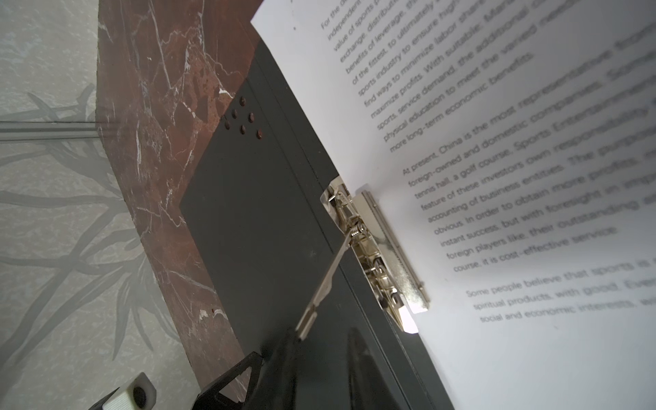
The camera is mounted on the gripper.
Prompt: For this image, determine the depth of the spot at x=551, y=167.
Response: About 8.9 cm.

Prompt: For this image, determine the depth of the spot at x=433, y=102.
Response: About 10.8 cm.

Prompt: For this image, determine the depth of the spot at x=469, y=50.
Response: About 9.5 cm.

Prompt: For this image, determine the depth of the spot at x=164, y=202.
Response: About 37.6 cm.

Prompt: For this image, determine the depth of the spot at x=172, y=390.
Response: About 56.7 cm.

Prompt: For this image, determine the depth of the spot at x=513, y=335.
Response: About 10.9 cm.

